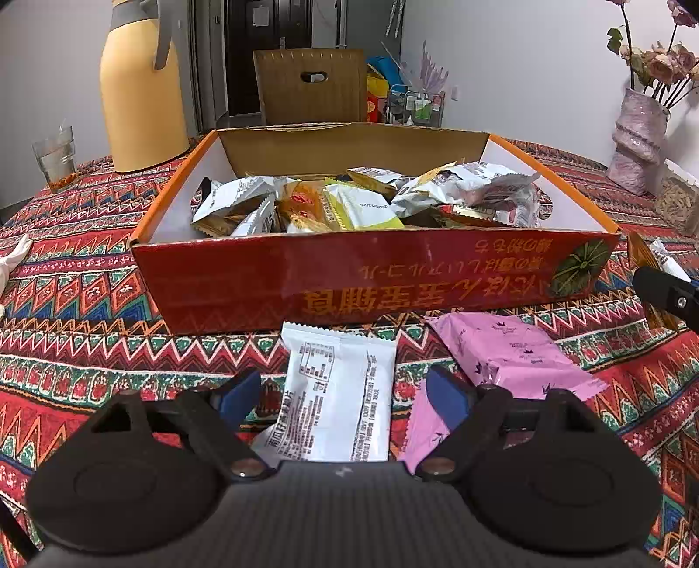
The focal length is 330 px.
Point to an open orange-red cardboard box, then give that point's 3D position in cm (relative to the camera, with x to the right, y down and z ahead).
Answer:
(371, 271), at (1.4, -1.1, 16.8)

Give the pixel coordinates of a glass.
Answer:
[57, 157]

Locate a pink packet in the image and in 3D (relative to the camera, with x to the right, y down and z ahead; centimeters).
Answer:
(515,354), at (8.2, 3.0, 14.0)

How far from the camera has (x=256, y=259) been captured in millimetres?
152

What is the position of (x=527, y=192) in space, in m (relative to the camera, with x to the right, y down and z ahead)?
(0.135, -0.073, 0.205)

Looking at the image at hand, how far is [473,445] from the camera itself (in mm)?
67

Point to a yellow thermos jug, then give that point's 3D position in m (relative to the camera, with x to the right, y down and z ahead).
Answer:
(140,96), at (-0.300, -0.287, 0.345)

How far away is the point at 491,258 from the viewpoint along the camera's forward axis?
17.4 cm

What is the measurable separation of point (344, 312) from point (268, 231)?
0.070m

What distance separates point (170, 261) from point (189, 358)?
2.44 inches

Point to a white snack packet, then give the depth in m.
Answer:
[336,393], 0.153 m

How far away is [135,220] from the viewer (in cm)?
29.7

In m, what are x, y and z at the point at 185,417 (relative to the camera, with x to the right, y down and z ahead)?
(-0.045, 0.036, 0.080)

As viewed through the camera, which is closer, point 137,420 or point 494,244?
point 137,420

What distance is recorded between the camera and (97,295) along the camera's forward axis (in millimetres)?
210

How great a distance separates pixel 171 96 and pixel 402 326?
1.580ft

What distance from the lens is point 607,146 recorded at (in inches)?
26.08

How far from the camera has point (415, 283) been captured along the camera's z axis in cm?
17.9

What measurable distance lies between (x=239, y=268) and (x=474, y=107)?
5.658ft

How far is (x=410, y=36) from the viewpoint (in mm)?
2045

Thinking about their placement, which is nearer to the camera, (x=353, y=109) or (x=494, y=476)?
(x=494, y=476)

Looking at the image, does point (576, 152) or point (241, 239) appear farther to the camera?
point (576, 152)
